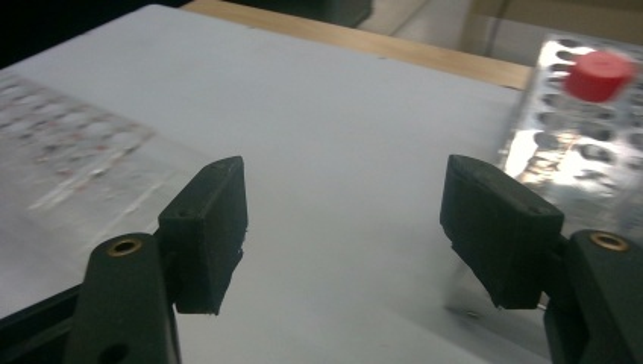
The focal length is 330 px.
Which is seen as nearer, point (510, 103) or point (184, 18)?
point (510, 103)

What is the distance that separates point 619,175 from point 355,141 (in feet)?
0.602

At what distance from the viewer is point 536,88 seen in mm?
228

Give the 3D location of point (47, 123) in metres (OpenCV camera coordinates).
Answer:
(-0.181, -0.039, 0.217)

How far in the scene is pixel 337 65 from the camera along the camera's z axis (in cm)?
39.2

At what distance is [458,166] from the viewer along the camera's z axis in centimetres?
9.1

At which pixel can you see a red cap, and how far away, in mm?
(599, 73), 126 mm

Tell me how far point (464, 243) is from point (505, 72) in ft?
1.332

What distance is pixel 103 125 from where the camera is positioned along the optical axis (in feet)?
0.700

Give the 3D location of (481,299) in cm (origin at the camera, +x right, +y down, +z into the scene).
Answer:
(8.5, 6.3, 17.5)

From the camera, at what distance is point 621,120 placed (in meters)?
0.202

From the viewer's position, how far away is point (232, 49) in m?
0.426

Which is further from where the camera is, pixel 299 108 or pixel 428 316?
pixel 299 108

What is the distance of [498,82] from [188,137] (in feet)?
1.172

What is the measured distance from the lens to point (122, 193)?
0.863 feet

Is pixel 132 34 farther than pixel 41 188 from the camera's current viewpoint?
Yes

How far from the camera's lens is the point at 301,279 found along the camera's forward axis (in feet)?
0.701

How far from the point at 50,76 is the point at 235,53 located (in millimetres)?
218
